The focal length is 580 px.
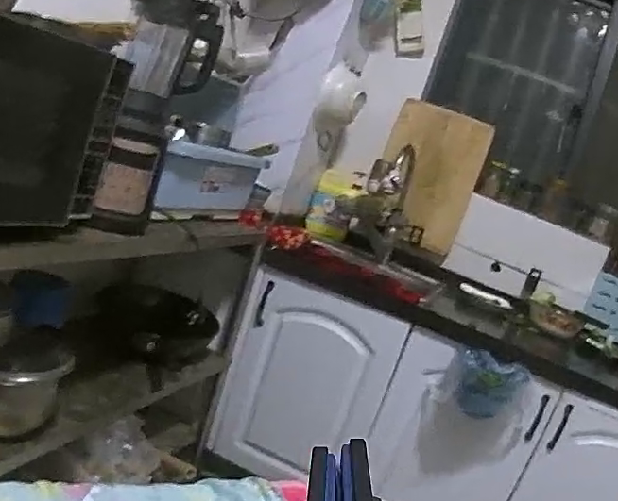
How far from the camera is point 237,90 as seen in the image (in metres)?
1.48

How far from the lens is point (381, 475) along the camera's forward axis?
57.20 inches

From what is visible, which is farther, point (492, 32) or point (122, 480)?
point (492, 32)

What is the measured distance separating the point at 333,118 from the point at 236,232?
666 millimetres

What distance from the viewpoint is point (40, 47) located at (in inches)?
25.13

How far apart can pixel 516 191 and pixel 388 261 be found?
1.668 feet

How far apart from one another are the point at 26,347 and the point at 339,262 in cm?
80.5

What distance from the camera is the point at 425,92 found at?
1947 mm

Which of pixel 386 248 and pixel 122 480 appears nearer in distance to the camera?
pixel 122 480

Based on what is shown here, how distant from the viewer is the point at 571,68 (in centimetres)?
193.5

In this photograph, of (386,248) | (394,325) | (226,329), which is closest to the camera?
(394,325)

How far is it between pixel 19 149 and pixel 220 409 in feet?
3.62

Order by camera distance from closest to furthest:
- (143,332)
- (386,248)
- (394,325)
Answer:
(143,332)
(394,325)
(386,248)

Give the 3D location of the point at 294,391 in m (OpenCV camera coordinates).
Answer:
(-0.040, 0.371, 1.517)

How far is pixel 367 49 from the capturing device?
1.94 meters

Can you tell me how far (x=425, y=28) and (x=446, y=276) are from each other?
2.867 ft

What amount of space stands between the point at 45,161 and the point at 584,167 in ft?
5.75

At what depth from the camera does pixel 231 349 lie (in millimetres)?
1532

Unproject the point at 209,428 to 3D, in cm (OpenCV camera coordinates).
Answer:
(-28.4, 49.7, 157.3)

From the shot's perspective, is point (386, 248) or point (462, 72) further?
point (462, 72)

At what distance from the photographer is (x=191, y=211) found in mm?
1264

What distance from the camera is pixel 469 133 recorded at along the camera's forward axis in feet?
6.13

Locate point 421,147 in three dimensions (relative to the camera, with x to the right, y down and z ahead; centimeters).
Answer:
(37.1, -34.8, 190.3)
